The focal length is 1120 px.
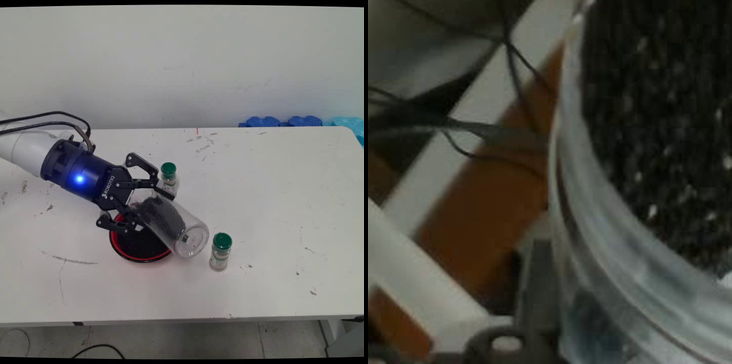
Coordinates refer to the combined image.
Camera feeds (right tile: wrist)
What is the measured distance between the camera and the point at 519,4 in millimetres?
1299

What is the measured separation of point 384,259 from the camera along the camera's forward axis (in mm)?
774

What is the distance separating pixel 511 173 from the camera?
4.461 ft

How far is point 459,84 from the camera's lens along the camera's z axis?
182.4cm

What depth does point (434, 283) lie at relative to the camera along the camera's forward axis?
2.526 ft

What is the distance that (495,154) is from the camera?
52.85 inches
